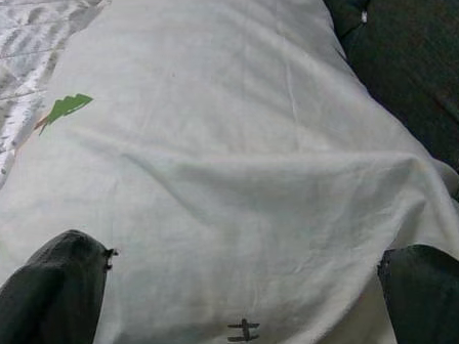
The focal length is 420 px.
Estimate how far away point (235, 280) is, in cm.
24.1
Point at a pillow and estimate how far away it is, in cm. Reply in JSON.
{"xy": [216, 145], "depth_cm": 25.7}
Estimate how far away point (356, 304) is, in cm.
24.5
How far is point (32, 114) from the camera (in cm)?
54.6
